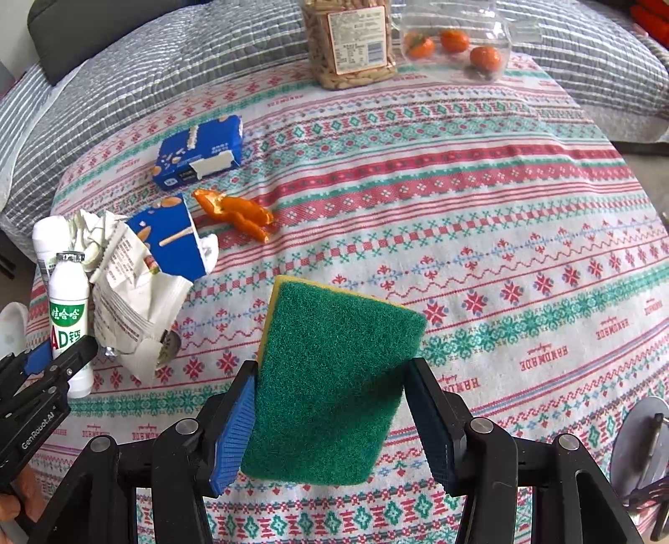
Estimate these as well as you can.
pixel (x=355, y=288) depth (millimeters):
202
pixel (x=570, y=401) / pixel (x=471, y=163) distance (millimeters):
207
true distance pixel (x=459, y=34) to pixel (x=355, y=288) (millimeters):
372
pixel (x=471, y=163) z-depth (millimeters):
233
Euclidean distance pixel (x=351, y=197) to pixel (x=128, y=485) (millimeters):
226
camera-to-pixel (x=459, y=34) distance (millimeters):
278
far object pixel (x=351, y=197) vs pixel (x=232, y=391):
pixel (x=351, y=197)
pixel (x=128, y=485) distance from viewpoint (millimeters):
53
